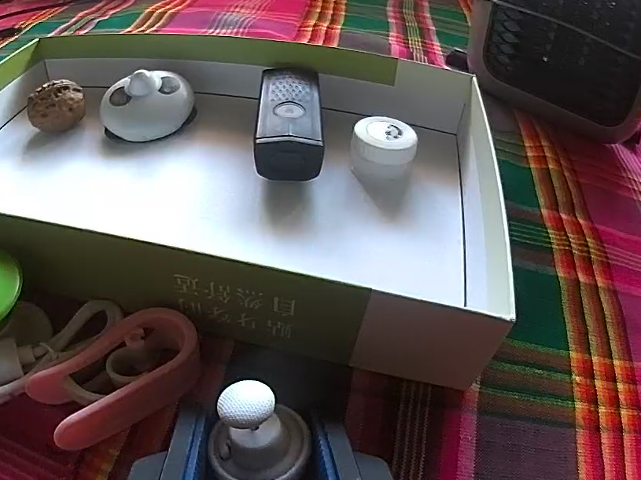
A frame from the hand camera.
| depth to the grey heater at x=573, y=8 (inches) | 7.0 |
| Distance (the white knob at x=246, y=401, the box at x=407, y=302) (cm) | 4.4 |
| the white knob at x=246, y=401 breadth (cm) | 1.2 |
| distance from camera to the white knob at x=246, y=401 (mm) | 100 |
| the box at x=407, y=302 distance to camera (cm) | 11.0 |
